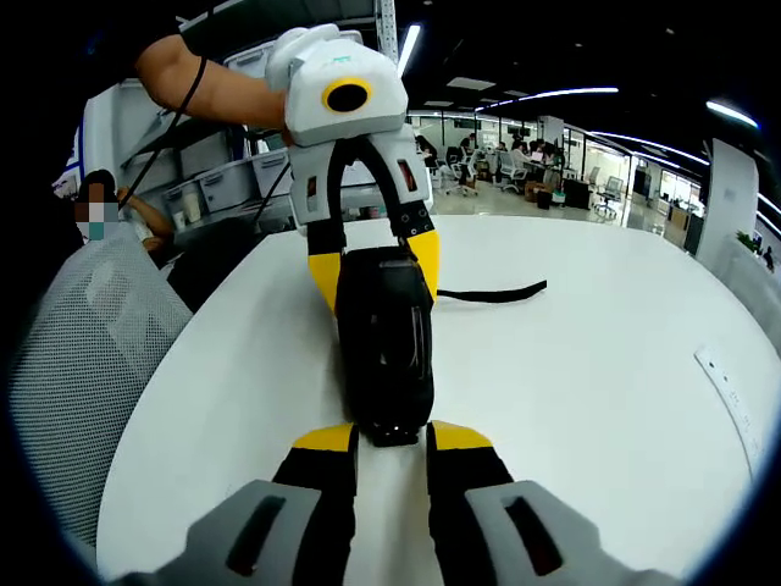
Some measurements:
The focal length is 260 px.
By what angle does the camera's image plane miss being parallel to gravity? Around 32 deg.
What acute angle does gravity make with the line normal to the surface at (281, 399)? Around 0 deg.
